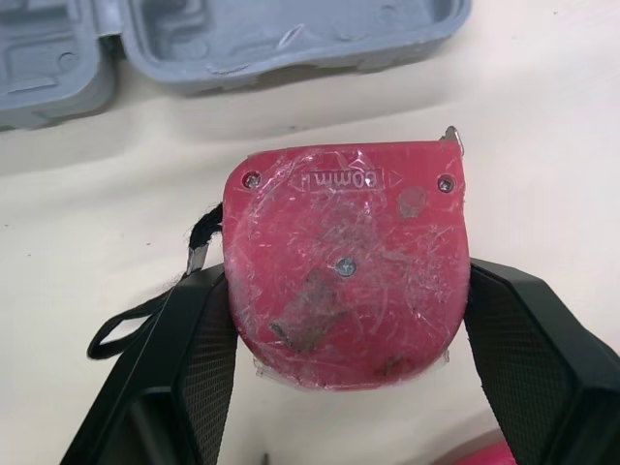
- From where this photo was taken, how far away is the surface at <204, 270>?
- That's 9.2 cm.
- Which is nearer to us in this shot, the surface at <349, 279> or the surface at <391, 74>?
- The surface at <349, 279> is closest.
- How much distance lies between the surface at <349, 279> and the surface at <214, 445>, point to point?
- Best guess: 4.2 cm.
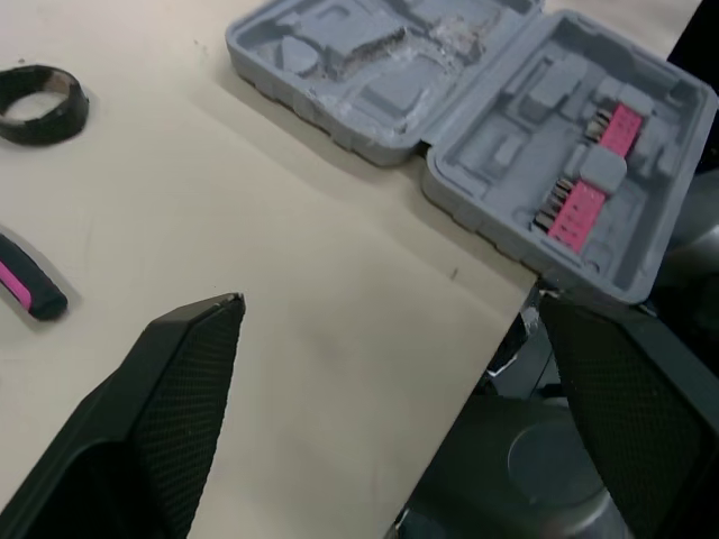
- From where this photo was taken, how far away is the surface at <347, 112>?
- That's 23.7 cm.
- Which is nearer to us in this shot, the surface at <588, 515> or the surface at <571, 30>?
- The surface at <588, 515> is closest.
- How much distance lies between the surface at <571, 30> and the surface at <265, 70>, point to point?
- Best guess: 21.3 cm.
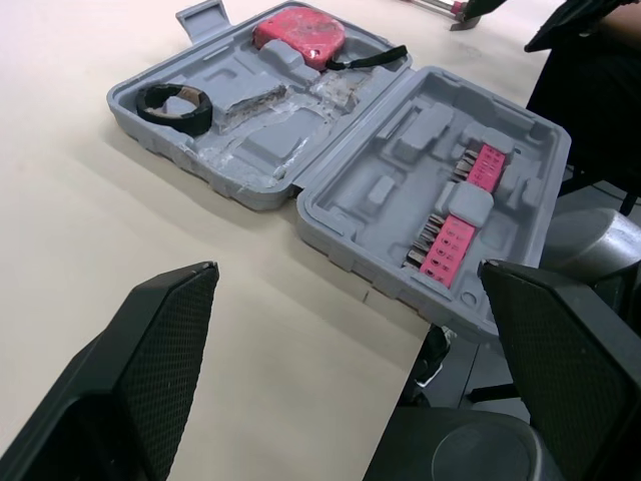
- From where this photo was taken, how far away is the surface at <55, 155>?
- That's 21.7 cm.
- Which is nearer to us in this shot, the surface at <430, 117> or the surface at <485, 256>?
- The surface at <485, 256> is closest.
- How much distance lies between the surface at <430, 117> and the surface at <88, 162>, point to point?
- Best guess: 21.3 cm.
